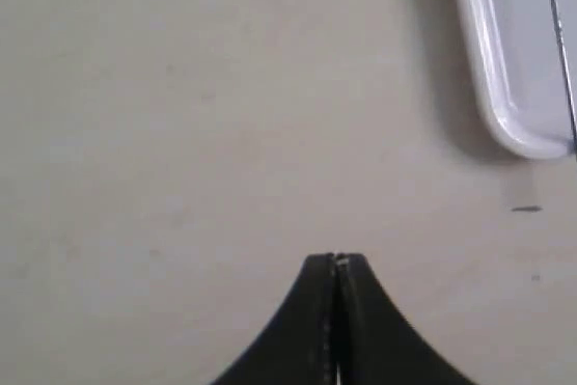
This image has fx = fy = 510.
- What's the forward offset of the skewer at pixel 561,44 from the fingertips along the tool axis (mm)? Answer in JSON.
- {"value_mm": 125}
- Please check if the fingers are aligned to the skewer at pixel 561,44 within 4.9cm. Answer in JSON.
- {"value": false}
